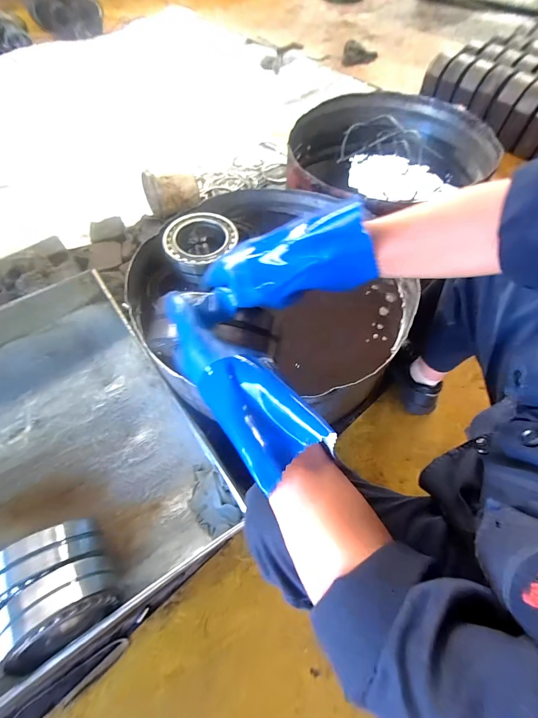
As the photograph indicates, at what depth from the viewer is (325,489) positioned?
261 mm

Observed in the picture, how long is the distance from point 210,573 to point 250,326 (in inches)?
23.58

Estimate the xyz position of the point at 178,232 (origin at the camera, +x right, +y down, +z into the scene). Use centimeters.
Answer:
(-20.1, -28.0, 68.7)

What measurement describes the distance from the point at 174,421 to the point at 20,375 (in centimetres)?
40.7

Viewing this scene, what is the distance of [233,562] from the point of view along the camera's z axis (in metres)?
0.684

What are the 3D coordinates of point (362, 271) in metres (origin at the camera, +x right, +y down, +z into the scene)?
(0.094, -0.087, 0.311)

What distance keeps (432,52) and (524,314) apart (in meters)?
2.435

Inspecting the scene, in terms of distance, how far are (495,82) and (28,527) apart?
2.184 m

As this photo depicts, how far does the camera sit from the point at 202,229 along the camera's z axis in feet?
2.389

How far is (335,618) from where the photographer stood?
0.716ft

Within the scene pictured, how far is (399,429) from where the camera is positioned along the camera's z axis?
822 millimetres

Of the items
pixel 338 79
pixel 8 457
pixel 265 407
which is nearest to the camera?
pixel 265 407

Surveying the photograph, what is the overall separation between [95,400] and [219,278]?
57.7 centimetres

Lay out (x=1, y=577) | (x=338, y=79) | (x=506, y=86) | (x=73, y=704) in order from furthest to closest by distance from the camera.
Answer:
(x=338, y=79)
(x=506, y=86)
(x=73, y=704)
(x=1, y=577)

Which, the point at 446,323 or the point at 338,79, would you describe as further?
the point at 338,79

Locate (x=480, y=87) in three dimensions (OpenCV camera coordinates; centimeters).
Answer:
(89.7, -115.2, 131.6)

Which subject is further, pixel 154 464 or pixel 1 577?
pixel 154 464

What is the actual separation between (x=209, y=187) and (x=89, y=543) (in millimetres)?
1332

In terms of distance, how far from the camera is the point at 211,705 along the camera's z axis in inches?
22.65

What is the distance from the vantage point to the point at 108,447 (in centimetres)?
69.1

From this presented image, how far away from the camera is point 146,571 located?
1.868 feet

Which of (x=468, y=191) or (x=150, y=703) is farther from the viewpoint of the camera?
(x=150, y=703)

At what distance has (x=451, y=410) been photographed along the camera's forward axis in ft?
2.738
